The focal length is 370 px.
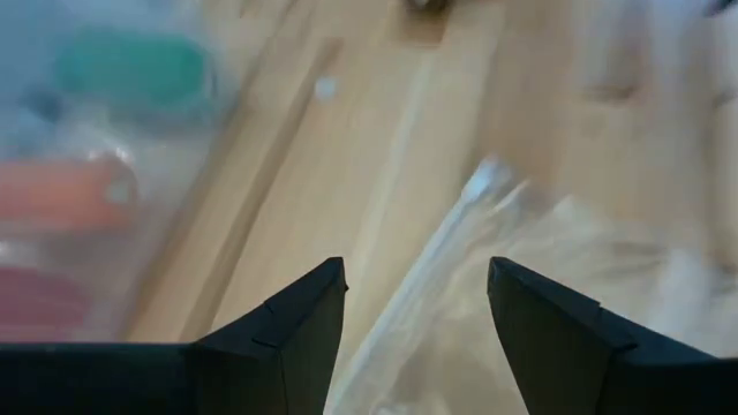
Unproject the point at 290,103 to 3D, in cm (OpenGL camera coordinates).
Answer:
(-5.7, 7.5, -25.8)

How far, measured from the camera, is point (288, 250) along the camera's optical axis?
0.211m

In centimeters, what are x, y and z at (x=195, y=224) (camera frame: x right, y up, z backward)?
(-10.8, -0.8, -22.7)

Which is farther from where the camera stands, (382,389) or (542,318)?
(382,389)

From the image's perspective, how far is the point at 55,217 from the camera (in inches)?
7.21

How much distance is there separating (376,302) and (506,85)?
161mm

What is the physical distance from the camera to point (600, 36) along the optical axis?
0.247 meters

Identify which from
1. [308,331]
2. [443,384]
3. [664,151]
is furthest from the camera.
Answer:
[664,151]

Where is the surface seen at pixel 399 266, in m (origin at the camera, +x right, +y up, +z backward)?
(0.014, -0.030, -0.198)

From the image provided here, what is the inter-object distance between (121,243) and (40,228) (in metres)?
0.039

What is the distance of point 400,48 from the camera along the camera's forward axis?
0.872 ft

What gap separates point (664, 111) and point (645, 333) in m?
0.217

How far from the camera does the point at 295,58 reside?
276mm

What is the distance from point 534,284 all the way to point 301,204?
163mm

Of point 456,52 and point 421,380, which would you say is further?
point 456,52

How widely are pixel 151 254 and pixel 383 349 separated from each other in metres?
0.149

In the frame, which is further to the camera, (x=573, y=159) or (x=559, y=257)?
(x=573, y=159)

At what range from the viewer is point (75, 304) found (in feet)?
0.626

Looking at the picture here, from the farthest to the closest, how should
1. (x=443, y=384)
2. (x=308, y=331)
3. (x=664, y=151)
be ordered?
(x=664, y=151)
(x=443, y=384)
(x=308, y=331)

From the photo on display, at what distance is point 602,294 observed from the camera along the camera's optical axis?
17.9 cm

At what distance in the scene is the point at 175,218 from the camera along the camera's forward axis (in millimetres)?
230

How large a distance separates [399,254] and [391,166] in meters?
0.056

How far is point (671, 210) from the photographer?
19.2cm
